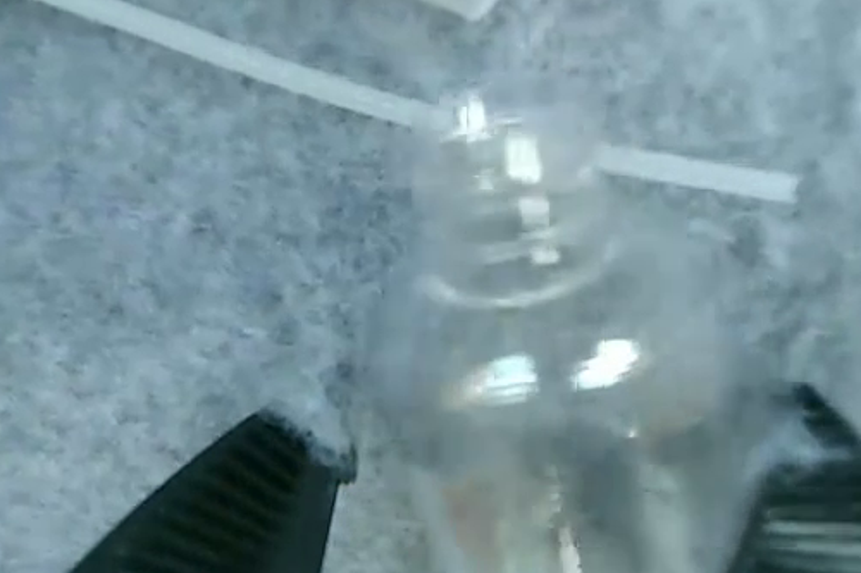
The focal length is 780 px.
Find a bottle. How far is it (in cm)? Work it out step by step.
Location: (546, 374)
Endpoints: (369, 379), (713, 413)
Size in pixels = sqrt((713 - 369)^2 + (413 - 379)^2) = 346 px
Actual size ≈ 5.2 cm
Depth = focal length * actual size / size in pixels = 780 * 5.2 / 346 = 11.7 cm
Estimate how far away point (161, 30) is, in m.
0.097
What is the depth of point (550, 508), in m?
0.127
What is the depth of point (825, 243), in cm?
10.6
